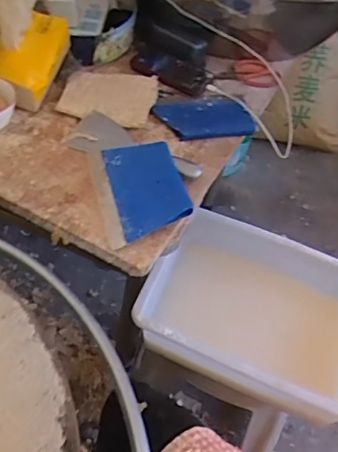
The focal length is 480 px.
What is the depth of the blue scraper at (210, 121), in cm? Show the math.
Opposite edges: (162, 122), (250, 115)
Real size ≈ 15.4 cm
Apparent size = √((250 − 162)² + (122 − 115)²) = 88 px
Depth = focal length × real size / apparent size = 480 × 15.4 / 88 = 84.0 cm
